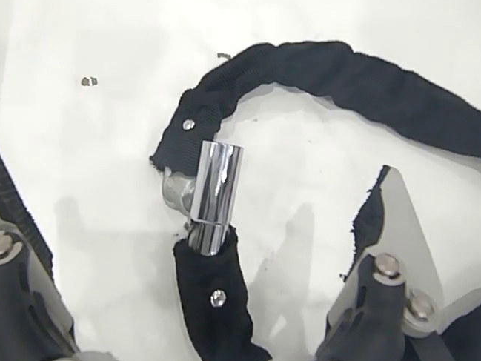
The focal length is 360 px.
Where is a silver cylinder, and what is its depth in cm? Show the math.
Position in the image: (219, 160)
Edges: (203, 254), (223, 142)
Span in pixels = √((223 - 203)² + (254 - 142)²) = 114 px
Actual span ≈ 4.7 cm
Depth = focal length · actual span / span in pixels = 360 · 4.7 / 114 = 14.8 cm
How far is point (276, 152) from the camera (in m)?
0.190
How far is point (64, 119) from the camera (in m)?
0.194
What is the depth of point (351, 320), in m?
0.076
